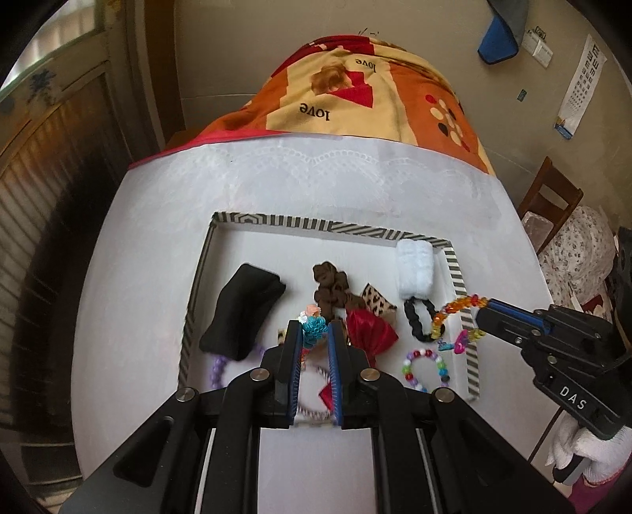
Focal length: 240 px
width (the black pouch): 5 centimetres
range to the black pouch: 22 centimetres
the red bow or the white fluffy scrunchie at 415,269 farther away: the white fluffy scrunchie
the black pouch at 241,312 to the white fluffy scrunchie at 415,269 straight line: 21 centimetres
